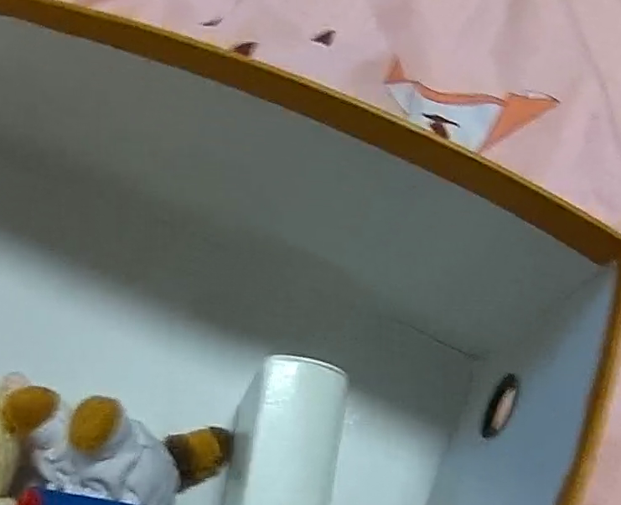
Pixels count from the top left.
Query: Which would the camera see as farther away: point (178, 236) or point (487, 268)?
[a] point (487, 268) [b] point (178, 236)
Result: b
Query: Camera distance of point (138, 429)?
[a] 43 cm [b] 28 cm [c] 18 cm [d] 66 cm
Result: c
Query: Range to point (396, 408)?
[a] 6 cm [b] 12 cm [c] 3 cm [d] 23 cm
Result: d
